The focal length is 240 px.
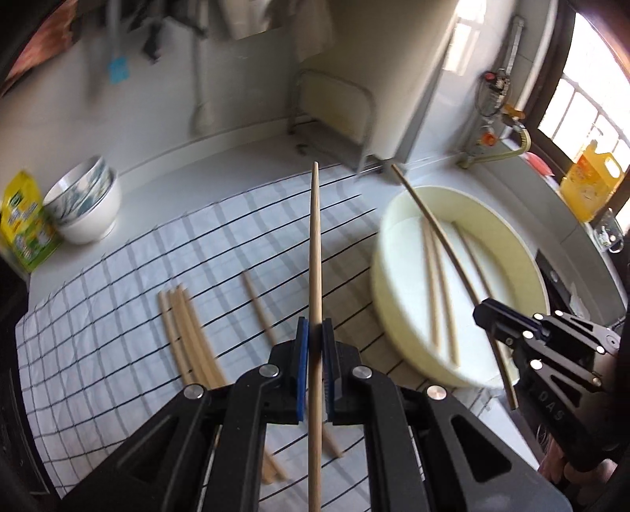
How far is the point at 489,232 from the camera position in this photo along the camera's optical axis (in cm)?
33.0

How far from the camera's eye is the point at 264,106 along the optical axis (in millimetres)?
416

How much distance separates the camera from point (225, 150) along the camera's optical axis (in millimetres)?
434

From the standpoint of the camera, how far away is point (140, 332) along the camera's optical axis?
0.222 metres

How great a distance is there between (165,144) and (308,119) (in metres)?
0.325

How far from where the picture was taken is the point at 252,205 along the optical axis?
327 mm

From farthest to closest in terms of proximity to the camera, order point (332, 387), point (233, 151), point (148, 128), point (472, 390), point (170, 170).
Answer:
point (233, 151) > point (170, 170) > point (148, 128) > point (472, 390) > point (332, 387)

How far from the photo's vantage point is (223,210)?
312 millimetres

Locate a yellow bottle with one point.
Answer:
(591,185)

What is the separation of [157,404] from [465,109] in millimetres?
735

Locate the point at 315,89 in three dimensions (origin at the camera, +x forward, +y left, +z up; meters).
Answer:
(0.373, -0.002, 0.334)

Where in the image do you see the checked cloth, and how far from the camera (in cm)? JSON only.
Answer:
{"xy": [118, 315], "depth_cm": 22.6}

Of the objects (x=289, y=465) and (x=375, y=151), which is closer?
(x=289, y=465)

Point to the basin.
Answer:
[492, 209]

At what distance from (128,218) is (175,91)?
232 millimetres

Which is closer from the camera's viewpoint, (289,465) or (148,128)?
(289,465)

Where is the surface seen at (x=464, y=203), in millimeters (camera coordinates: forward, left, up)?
(328, -243, 99)

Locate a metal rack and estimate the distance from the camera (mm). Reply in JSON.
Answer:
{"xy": [370, 122], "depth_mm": 320}

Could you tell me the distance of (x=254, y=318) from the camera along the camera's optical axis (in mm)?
258

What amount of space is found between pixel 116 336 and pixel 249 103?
0.457 m

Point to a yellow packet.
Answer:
(24, 229)

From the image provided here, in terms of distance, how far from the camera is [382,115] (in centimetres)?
30.4
